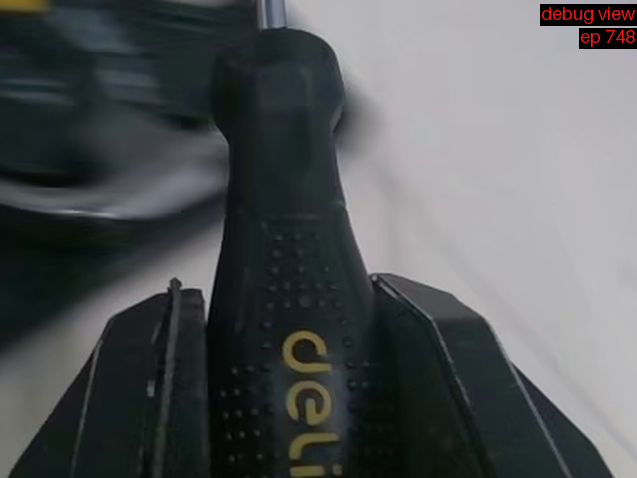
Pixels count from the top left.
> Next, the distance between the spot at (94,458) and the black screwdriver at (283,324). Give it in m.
0.028 meters.
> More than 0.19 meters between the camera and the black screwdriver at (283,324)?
No.
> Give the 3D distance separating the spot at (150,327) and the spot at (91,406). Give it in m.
0.014 meters.
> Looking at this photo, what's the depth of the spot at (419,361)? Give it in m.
0.074 meters.
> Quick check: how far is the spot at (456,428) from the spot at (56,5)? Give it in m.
0.214 meters.
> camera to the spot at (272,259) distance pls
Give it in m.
0.083 meters.
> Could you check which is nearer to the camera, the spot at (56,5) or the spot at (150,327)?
The spot at (150,327).
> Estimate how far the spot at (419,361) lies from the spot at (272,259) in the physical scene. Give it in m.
0.022 meters.
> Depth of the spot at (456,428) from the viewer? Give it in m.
0.064 meters.
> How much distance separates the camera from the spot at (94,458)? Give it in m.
0.058 meters.
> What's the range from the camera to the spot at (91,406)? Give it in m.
0.062 meters.
